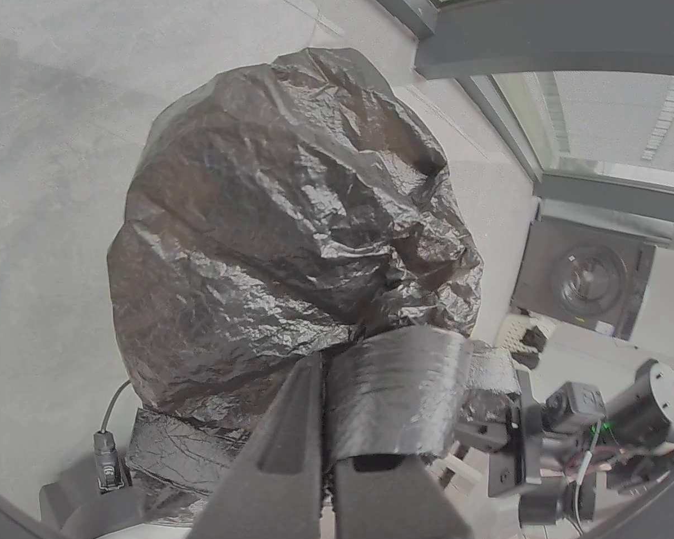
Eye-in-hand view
1. Find the depth of pixel x=409, y=58. Tell me briefly.
Close to 45.6 centimetres.
2. Depth to pixel x=69, y=182, please. Tell me briefly.
About 22.4 centimetres.
3. Is pixel x=135, y=147 further away from the camera than pixel x=544, y=382? True or false?
false
4. Looking at this photo, what's the depth of pixel x=529, y=115? Answer in a sentence.
Pixel x=529, y=115 sits about 84.3 centimetres away.
